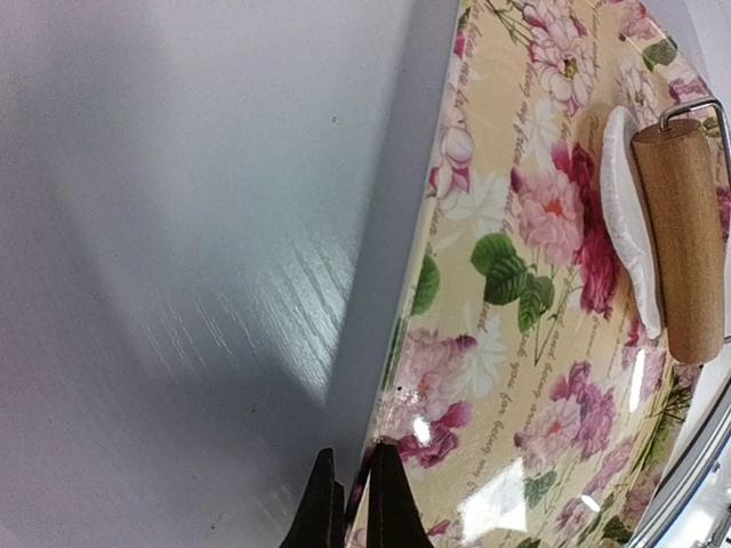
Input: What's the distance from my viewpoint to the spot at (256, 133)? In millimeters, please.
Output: 85 mm
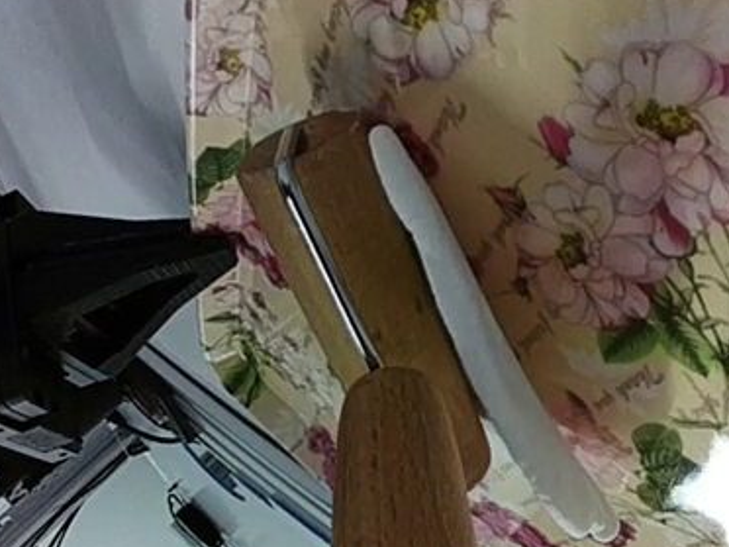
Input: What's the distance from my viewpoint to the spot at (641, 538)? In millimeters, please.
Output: 170 mm
